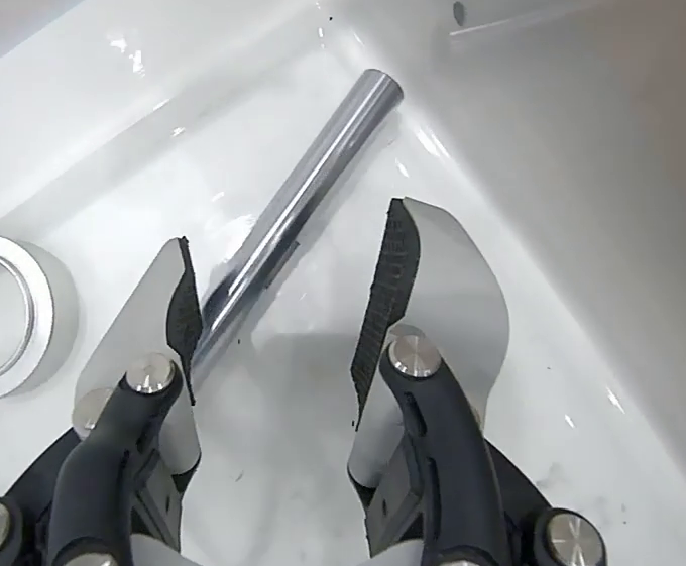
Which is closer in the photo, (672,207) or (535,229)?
(672,207)

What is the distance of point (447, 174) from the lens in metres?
0.13

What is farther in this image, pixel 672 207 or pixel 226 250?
pixel 226 250

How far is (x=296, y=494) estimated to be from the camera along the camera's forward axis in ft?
0.42

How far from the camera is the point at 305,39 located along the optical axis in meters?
0.14

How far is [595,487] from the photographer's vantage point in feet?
0.42

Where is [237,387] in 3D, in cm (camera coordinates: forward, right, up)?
(13.2, -3.0, -3.0)

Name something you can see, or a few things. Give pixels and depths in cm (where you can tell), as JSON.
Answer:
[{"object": "clear plastic bin", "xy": [586, 54]}, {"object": "polished steel rod", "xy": [324, 154], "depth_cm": 13.5}]

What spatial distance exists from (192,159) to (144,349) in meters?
0.07

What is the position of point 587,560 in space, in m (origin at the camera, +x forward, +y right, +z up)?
(0.068, 0.033, -0.038)

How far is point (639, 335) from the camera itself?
0.12 metres

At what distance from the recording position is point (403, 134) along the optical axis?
0.443 ft

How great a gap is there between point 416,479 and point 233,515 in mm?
77

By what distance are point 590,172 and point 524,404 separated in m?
0.06

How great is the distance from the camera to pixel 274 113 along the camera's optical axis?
0.14 metres

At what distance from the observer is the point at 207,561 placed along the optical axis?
0.424ft

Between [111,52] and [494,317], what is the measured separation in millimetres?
130
